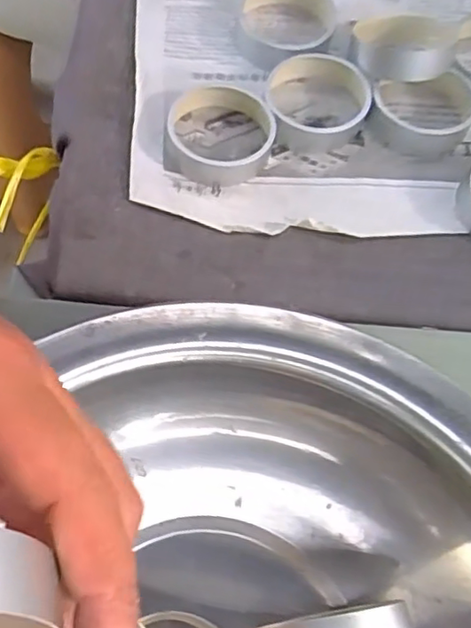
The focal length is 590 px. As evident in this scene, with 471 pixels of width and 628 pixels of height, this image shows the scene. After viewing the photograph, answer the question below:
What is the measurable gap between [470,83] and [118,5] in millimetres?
238

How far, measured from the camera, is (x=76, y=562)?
125mm

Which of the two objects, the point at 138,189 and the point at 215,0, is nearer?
the point at 138,189

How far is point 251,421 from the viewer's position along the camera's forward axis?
25.5 centimetres

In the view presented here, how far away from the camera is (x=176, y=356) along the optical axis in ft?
0.872

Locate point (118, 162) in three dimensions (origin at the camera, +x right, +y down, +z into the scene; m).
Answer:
(-0.075, -0.093, 0.378)

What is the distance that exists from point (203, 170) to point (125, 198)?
0.050 m

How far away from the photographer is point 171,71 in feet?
1.374

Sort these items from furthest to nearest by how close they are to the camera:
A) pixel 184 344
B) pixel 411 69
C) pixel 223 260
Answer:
pixel 411 69 > pixel 223 260 > pixel 184 344

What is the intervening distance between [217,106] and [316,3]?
4.41 inches

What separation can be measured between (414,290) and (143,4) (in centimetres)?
27.3

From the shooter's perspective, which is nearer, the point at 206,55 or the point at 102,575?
the point at 102,575

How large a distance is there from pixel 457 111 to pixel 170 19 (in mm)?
200

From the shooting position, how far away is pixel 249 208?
37.4 cm

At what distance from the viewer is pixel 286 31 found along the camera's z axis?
17.62 inches

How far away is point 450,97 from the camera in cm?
42.2

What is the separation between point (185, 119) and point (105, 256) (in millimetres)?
110

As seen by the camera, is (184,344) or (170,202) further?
(170,202)

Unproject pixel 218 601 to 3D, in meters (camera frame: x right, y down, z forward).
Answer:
(-0.008, 0.138, 0.270)

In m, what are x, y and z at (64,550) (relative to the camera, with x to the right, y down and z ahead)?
(-0.039, 0.054, 0.126)

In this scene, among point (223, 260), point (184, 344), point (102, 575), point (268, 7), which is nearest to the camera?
point (102, 575)

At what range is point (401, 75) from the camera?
0.400 m

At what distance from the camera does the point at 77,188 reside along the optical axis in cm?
36.4
